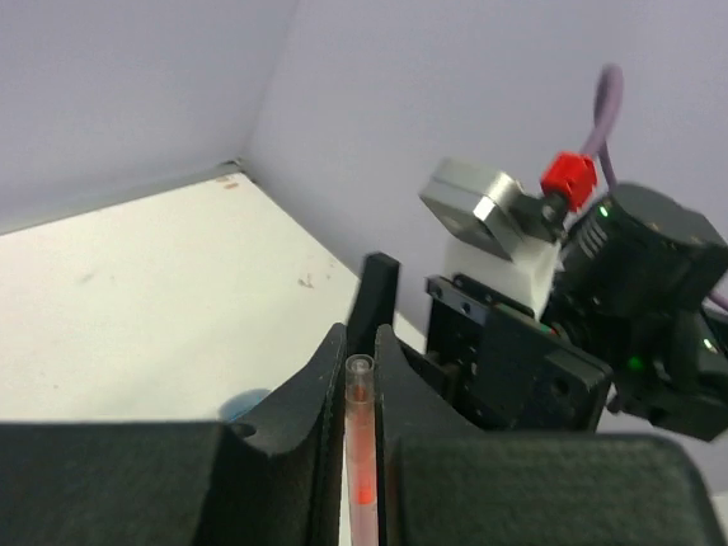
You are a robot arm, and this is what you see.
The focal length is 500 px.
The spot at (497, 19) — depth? roughly 639mm
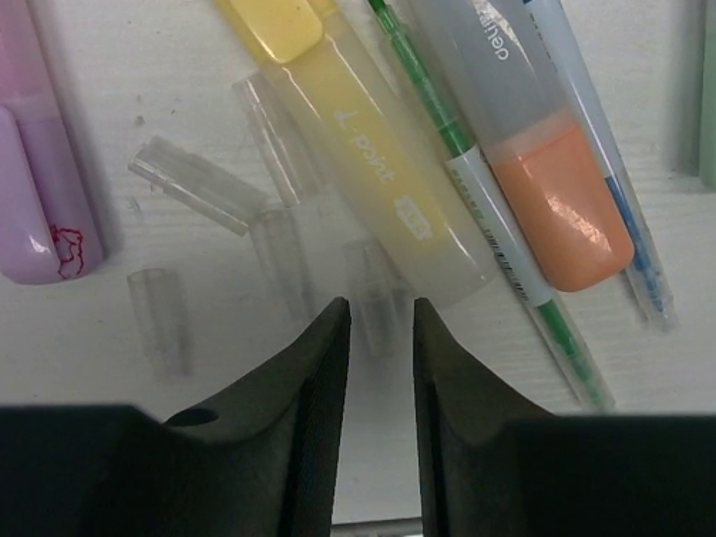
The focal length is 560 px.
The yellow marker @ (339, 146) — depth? roughly 134mm
